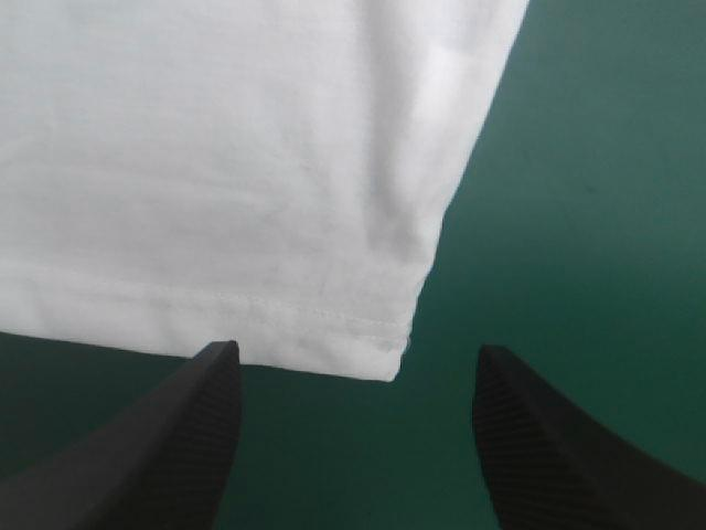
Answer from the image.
Q: Give the along-axis distance from the fingertip plane to the T-shirt at x=222, y=166.
Options: 46mm | 84mm
A: 46mm
Q: Operator check: the T-shirt at x=222, y=166 left or right of TCP?
Options: right | left
A: left
